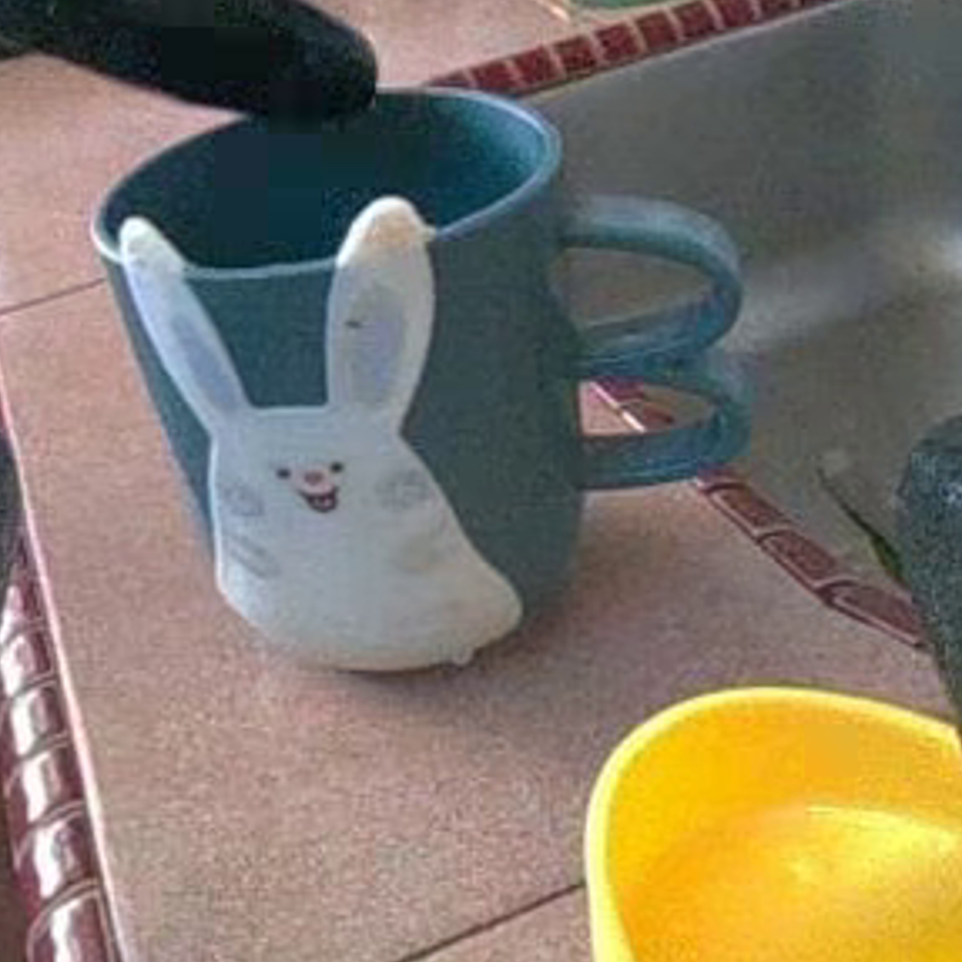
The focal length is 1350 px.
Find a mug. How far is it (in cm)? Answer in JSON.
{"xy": [363, 360], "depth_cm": 20.6}
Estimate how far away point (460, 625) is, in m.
0.24
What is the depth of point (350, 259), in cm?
19.7
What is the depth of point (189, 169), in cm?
25.2
